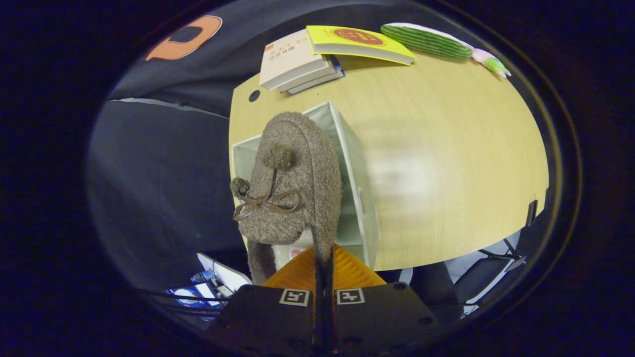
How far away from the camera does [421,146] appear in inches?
11.16

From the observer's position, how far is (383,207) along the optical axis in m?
0.322

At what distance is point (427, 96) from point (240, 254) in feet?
4.246

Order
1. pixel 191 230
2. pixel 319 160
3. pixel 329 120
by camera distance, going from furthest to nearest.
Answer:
pixel 191 230 → pixel 329 120 → pixel 319 160

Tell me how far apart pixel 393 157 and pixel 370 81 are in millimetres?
240

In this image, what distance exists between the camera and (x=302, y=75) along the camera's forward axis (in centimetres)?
29.6

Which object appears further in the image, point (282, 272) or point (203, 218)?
point (203, 218)

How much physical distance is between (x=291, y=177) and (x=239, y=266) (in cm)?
82.2

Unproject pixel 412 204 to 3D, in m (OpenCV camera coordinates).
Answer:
(0.191, 0.057, 0.295)

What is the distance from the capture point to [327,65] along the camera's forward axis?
0.894 ft

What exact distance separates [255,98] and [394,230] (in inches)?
25.32

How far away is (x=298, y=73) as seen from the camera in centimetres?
28.6

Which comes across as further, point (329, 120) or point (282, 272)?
point (329, 120)

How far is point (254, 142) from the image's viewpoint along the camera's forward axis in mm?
245

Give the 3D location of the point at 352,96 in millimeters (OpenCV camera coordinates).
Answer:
(76, -238, 340)

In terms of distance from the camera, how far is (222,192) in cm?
84.4

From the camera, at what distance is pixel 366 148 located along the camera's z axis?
0.332 metres

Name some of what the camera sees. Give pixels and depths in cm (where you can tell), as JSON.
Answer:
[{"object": "open storage box", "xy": [354, 168]}, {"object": "desk", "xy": [446, 149], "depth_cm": 25.8}, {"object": "brown fuzzy shoe", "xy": [293, 183], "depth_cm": 11.8}]
